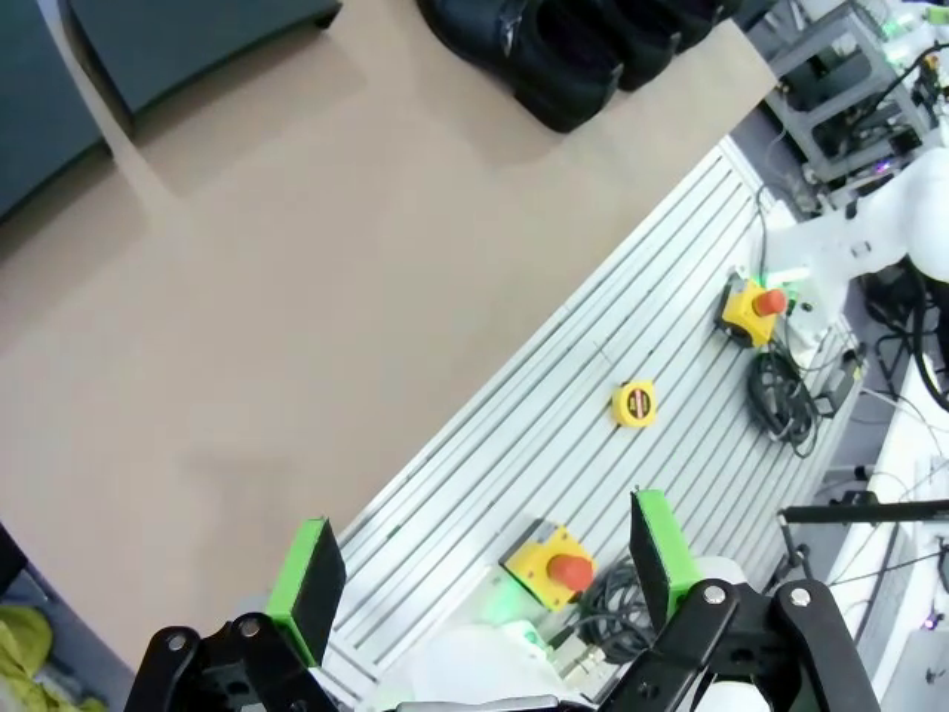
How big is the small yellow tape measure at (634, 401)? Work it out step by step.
True size ≈ 5.7 cm
Endpoints: (634, 381), (634, 426)
Size in the image = 426 - 381 = 45 px
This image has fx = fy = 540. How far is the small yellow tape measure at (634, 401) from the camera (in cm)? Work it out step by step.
Depth = focal length * true size / size in the image = 540 * 5.7 / 45 = 68.4 cm
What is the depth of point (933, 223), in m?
0.50
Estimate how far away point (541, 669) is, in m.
0.47
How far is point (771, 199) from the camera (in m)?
0.88
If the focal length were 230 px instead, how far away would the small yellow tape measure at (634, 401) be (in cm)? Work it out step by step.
Depth = focal length * true size / size in the image = 230 * 5.7 / 45 = 29.1 cm
